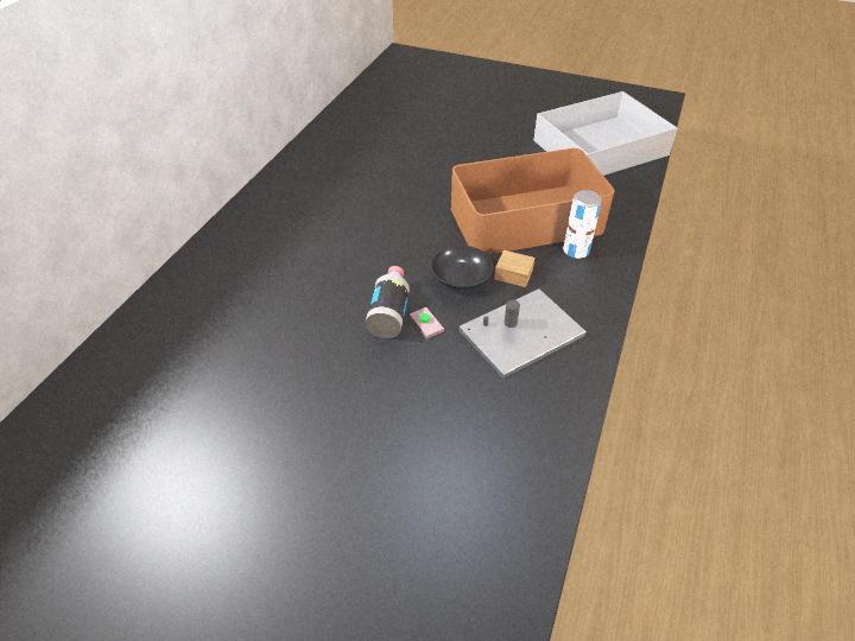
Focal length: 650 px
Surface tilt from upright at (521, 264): 90 deg
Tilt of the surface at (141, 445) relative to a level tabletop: 0 deg
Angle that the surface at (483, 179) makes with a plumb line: 0 deg
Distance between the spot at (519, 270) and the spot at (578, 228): 0.14 m
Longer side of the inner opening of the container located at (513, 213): 0.29 m
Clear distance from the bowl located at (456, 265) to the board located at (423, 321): 0.06 m
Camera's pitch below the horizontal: 46 deg
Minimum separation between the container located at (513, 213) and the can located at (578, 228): 0.01 m
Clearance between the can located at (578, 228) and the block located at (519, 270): 0.08 m
